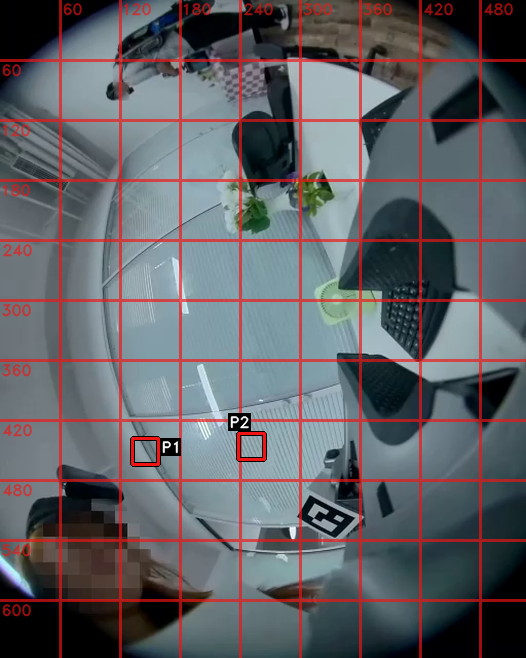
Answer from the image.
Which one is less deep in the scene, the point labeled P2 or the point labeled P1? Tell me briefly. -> The point labeled P2 is closer to the camera.
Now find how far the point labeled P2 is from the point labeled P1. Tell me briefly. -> About 91.6 cm, straight-line.
